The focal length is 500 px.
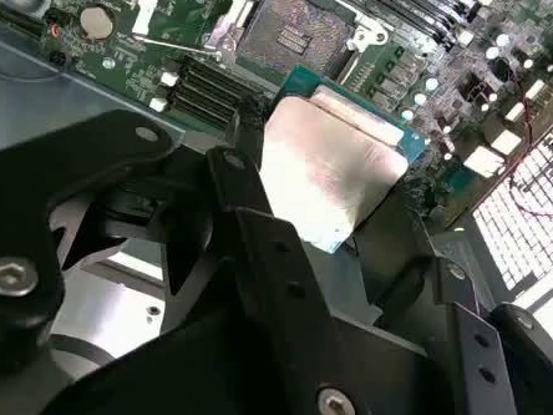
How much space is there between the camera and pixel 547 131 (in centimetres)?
30.7

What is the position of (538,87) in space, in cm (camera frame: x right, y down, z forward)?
(16.8, -7.7, 31.1)

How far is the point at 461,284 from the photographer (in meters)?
0.114

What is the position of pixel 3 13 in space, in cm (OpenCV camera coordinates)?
(-18.0, -12.8, 32.2)

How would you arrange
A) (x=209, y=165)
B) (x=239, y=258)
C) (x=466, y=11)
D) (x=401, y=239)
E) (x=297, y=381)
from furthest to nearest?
(x=466, y=11)
(x=401, y=239)
(x=209, y=165)
(x=239, y=258)
(x=297, y=381)

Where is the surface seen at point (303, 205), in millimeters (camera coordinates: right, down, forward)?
(8, -1, 154)

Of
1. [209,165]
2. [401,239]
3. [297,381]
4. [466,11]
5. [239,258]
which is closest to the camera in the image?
[297,381]

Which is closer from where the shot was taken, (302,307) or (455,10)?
(302,307)

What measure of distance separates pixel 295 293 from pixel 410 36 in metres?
0.273

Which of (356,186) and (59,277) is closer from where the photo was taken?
(59,277)

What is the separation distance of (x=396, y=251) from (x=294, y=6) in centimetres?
21.0

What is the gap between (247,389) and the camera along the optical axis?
2.66 inches

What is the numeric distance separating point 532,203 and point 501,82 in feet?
0.282

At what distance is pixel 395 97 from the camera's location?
1.093ft

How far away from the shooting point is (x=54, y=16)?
0.298 meters

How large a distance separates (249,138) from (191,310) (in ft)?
0.166

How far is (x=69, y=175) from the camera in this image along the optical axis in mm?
82

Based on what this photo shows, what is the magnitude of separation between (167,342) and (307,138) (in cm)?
8.4

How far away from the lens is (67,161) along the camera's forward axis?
8.5 cm

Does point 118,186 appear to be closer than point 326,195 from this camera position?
Yes

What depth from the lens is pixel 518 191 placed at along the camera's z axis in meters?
0.311

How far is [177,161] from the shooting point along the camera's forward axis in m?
0.109

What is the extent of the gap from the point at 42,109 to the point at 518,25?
29.4 centimetres
